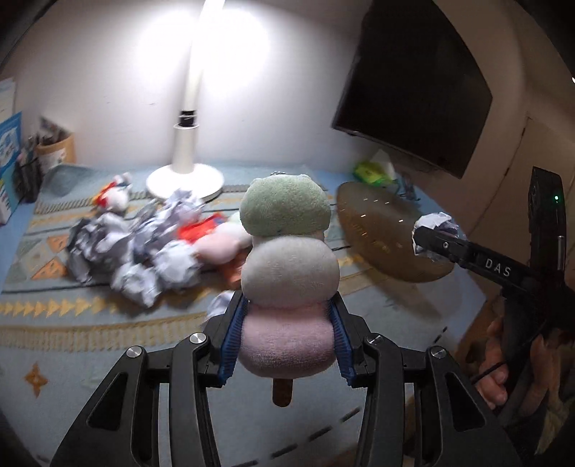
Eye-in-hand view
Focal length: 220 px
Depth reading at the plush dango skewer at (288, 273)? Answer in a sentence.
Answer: Its depth is about 3.9 inches.
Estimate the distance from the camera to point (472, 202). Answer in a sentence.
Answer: The camera is 54.2 inches from point (472, 202).
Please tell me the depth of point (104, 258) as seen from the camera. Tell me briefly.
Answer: Estimated at 7.7 inches.
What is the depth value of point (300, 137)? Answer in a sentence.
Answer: Point (300, 137) sits about 21.3 inches away.
